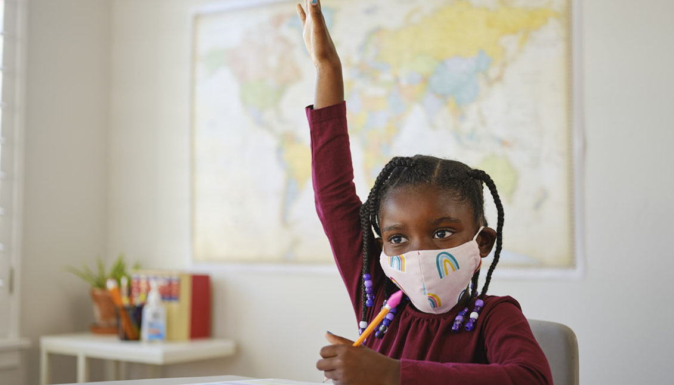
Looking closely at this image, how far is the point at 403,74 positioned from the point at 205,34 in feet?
3.07

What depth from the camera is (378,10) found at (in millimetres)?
2514

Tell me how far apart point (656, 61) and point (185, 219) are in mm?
1848

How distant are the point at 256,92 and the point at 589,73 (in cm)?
125

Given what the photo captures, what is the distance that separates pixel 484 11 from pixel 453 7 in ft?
0.35

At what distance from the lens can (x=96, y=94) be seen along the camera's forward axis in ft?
10.3

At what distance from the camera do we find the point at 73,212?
9.87 feet

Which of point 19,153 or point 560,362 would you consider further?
point 19,153

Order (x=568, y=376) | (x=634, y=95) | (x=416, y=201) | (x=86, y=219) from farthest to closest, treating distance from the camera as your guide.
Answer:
1. (x=86, y=219)
2. (x=634, y=95)
3. (x=568, y=376)
4. (x=416, y=201)

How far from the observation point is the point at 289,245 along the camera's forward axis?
2.64 meters

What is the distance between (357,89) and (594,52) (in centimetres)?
81

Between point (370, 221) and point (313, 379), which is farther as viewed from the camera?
point (313, 379)

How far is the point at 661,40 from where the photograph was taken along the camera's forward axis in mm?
2018

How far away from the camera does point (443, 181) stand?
1.07 metres

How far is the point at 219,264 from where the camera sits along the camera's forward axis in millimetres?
2805

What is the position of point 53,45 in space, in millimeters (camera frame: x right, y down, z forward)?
(-1194, -618, 2967)

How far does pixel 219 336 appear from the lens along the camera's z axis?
2787mm

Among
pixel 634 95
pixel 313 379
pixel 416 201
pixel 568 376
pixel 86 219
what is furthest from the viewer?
pixel 86 219

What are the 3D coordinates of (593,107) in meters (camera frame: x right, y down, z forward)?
(0.77, -0.25, 2.11)

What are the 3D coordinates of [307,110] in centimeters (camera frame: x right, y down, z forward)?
(-5, -14, 123)

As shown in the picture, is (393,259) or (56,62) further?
(56,62)

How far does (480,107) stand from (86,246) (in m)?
1.81

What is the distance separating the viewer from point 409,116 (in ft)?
7.93
